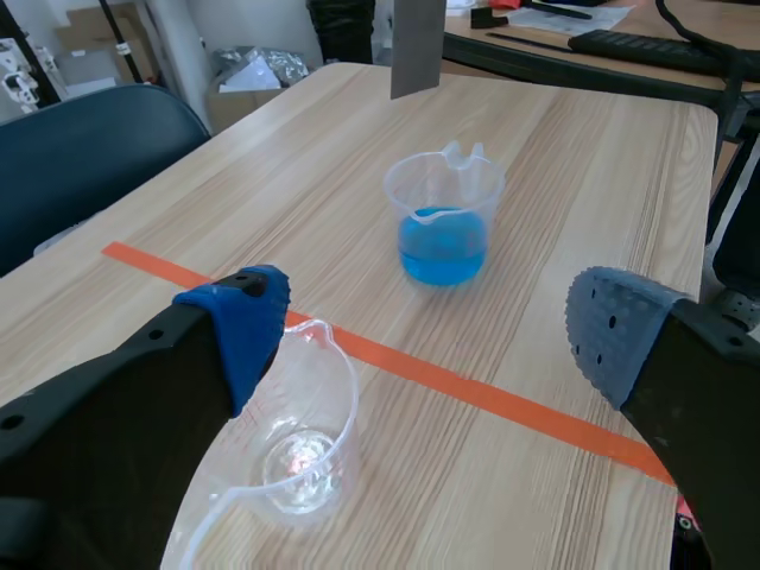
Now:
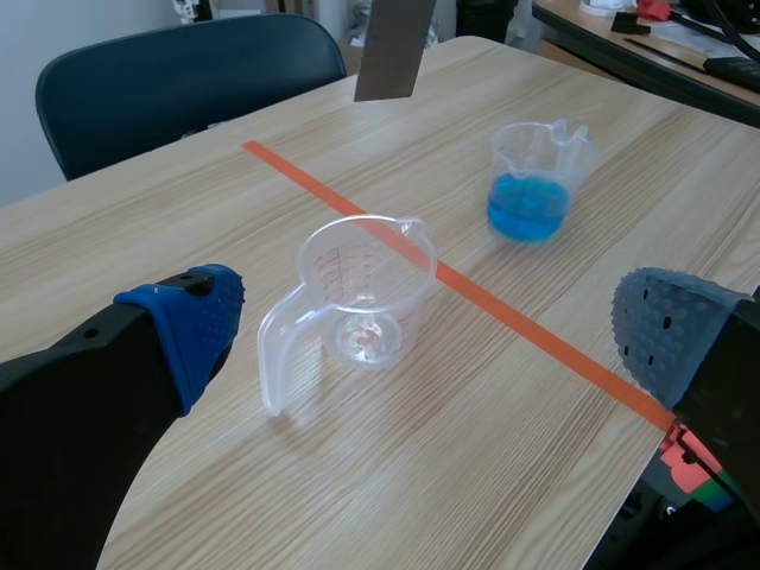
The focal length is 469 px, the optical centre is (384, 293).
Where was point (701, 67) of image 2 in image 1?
[566, 46]
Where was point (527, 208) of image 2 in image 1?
[445, 253]
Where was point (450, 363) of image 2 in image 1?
[410, 475]
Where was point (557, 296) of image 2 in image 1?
[506, 344]
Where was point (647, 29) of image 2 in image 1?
[504, 19]
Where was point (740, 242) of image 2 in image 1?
[668, 223]
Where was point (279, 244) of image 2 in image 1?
hidden
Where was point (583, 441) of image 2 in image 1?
[592, 531]
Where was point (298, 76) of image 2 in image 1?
[155, 151]
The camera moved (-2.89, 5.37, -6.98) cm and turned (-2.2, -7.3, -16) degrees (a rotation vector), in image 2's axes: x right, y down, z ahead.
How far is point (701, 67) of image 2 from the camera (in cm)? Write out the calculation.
Same point in image 1: (566, 46)
Lens distortion: small
Without the rotation = (566, 46) rotated by (2.2, 7.3, 16) degrees = (714, 79)
Shift in x = 714 - 701 = 13 px
Pixels from centre = 714 - 384 = 330 px
Depth = (focal length × move right - pixels from centre × move ahead) / shift = (469 × (-2.89) - 330 × (-6.98)) / 13 = (-1355.41 - (-2303.4)) / 13 = 947.99 / 13 = 72.9 cm
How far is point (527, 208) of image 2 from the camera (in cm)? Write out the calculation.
Same point in image 1: (445, 253)
Lens distortion: small
Without the rotation = (445, 253) rotated by (2.2, 7.3, 16) degrees = (518, 261)
Shift in y = 261 - 208 = 53 px
Pixels from centre = 261 - 293 = -32 px
Depth = (focal length × move down - pixels from centre × move ahead) / shift = (469 × 5.37 - (-32) × (-6.98)) / 53 = (2518.53 - 223.36) / 53 = 2295.17 / 53 = 43.3 cm
